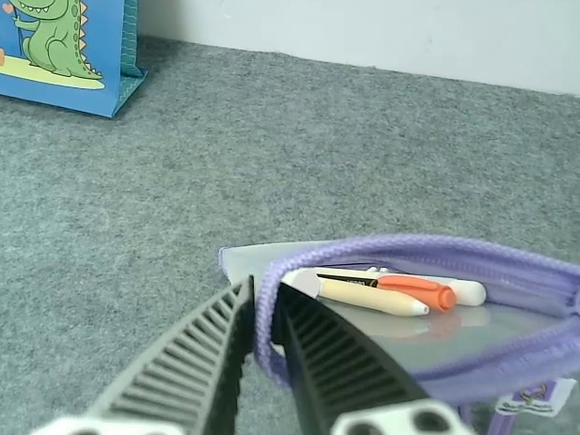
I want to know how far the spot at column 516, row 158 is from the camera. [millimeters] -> In camera coordinates, the spot at column 516, row 158 has a depth of 406 millimeters.
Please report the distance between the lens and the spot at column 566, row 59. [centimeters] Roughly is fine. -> Seen from the camera, the spot at column 566, row 59 lies at a depth of 44 centimeters.
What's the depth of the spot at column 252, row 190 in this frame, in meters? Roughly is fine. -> Seen from the camera, the spot at column 252, row 190 lies at a depth of 0.37 meters.
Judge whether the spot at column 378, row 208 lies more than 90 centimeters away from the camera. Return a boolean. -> false
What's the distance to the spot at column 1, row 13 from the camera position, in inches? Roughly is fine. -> In this image, the depth of the spot at column 1, row 13 is roughly 15 inches.
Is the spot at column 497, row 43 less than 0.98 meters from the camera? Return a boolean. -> true
